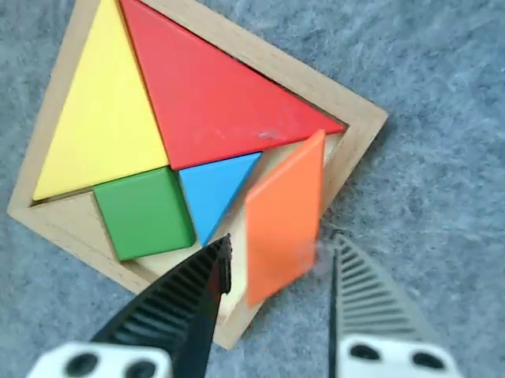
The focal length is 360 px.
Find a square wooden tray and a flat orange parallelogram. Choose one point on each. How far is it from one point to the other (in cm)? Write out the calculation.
Square wooden tray: at (361, 124), depth ≈ 12.5 cm
Flat orange parallelogram: at (284, 213), depth ≈ 11.9 cm
Difference across the image ≈ 4.1 cm
Depth difference = 12.5 - 11.9 = 0.6 cm
Straight-line distance = √(difference across the image² + depth difference²) = √(4.1² + 0.6²) = 4.1 cm
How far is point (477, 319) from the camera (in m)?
0.14
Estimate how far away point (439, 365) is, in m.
0.07
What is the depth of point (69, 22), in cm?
14.3
